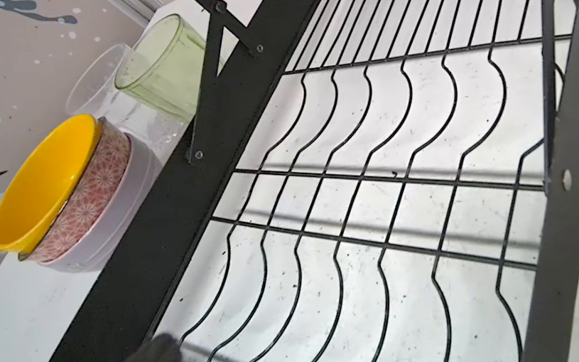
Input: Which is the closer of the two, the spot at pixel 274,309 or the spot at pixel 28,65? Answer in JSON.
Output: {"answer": "spot at pixel 274,309"}
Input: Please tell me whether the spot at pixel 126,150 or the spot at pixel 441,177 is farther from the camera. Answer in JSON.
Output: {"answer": "spot at pixel 126,150"}
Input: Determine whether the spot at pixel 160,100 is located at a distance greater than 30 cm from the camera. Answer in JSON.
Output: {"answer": true}
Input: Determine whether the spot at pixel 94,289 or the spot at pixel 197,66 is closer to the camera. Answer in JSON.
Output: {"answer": "spot at pixel 94,289"}
